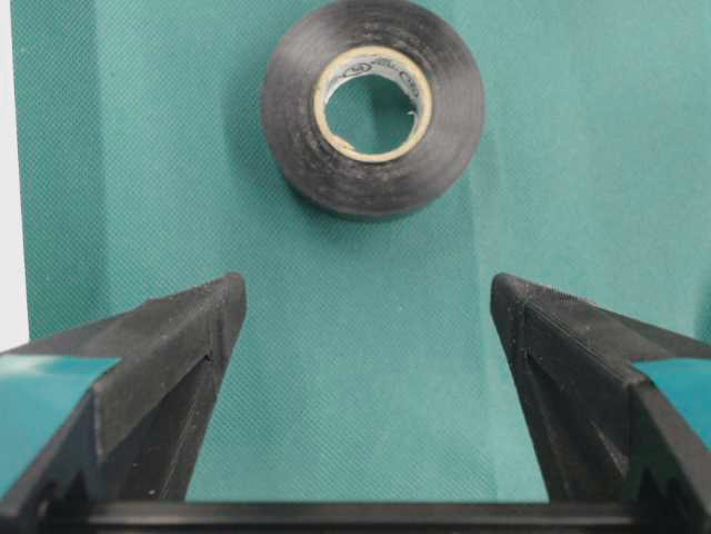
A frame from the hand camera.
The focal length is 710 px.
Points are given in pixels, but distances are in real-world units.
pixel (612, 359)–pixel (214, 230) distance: 153 millimetres
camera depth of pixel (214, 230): 231 millimetres
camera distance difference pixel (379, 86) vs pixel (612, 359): 135 millimetres
